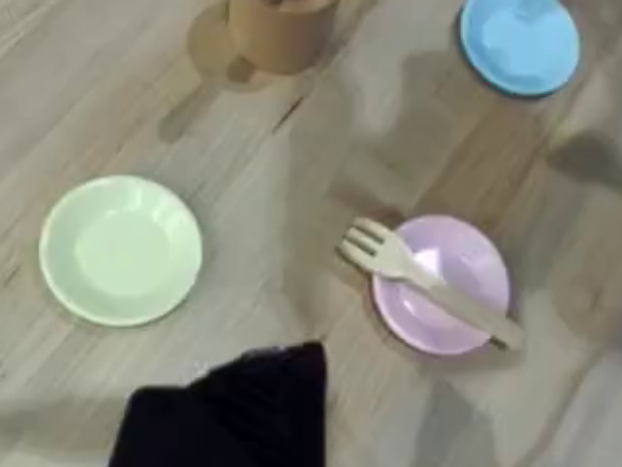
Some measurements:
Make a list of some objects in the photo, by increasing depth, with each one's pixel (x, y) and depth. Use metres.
- light green plate: [117, 251], 0.364 m
- wooden fork: [368, 244], 0.381 m
- purple plate: [446, 246], 0.399 m

